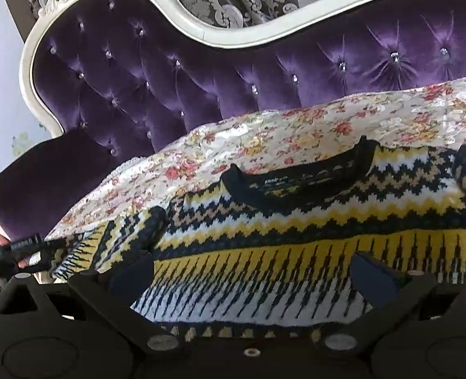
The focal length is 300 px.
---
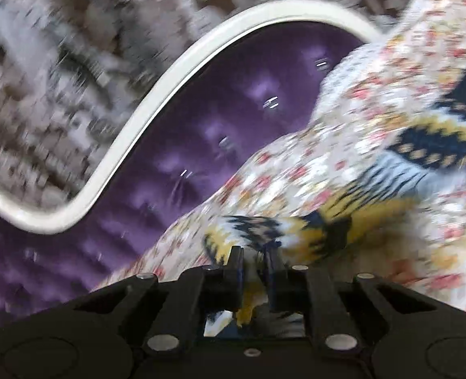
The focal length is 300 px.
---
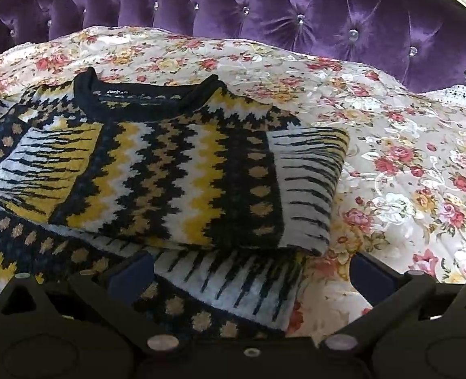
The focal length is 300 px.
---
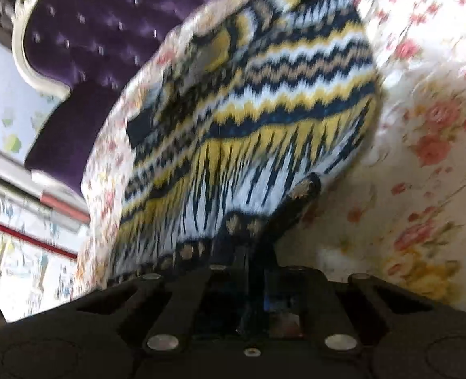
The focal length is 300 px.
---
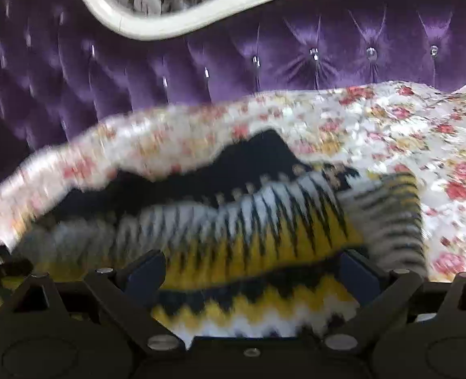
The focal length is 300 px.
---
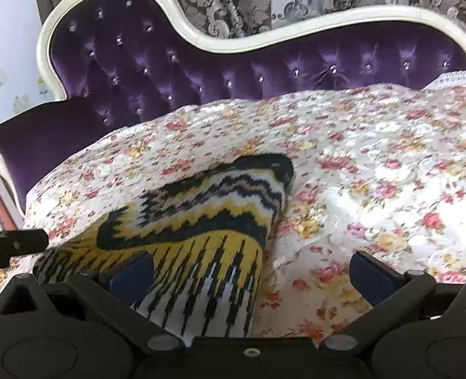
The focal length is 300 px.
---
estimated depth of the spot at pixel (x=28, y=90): 79.9 cm.
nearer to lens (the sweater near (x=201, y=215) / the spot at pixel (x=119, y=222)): The sweater near (x=201, y=215).
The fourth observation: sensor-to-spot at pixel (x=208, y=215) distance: 22.6 cm.
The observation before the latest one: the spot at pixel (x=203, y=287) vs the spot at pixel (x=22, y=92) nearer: The spot at pixel (x=203, y=287).
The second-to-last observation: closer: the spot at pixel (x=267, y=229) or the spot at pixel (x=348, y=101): The spot at pixel (x=267, y=229).
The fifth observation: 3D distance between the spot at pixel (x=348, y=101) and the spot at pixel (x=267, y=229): 24.2 cm.
